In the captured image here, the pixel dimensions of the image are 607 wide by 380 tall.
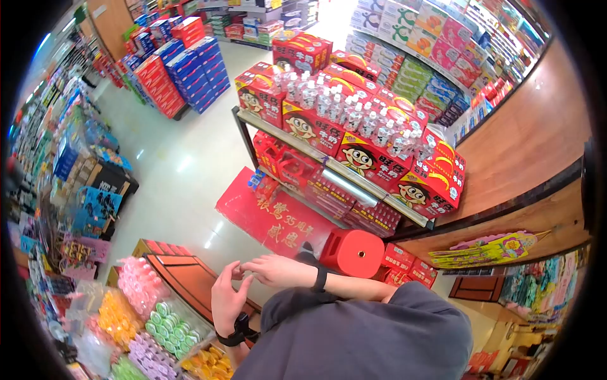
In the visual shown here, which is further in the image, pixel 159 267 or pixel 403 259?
pixel 403 259

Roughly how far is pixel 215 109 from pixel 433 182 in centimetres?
207.3

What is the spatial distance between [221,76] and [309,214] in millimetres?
1871

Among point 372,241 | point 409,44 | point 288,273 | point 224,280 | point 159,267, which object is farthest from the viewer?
point 409,44

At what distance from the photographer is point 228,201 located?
5.275ft

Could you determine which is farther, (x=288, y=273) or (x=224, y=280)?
(x=288, y=273)

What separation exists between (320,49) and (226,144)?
1325mm

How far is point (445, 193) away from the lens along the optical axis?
61.1 centimetres

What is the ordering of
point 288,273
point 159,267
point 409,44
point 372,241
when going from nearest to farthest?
1. point 288,273
2. point 159,267
3. point 372,241
4. point 409,44

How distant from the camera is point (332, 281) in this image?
1.298 feet

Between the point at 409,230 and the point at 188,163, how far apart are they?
88.70 inches

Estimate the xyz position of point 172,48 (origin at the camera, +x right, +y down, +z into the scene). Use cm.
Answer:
(-127.2, -134.9, 122.1)

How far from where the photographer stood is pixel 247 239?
1.53 metres

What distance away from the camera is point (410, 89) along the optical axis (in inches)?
73.80

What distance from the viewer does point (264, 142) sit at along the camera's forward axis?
1.27 meters

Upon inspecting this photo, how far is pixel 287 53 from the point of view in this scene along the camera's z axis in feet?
2.74

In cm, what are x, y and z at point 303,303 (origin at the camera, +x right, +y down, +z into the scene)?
(0.5, 31.4, 45.4)

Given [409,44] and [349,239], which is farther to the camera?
[409,44]

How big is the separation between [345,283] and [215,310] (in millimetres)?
294

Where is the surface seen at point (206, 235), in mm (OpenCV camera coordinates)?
(-1100, 572, 2010)

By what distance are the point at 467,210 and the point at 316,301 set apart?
698 mm

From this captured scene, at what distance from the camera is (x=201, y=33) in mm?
1404

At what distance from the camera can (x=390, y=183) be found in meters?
0.77
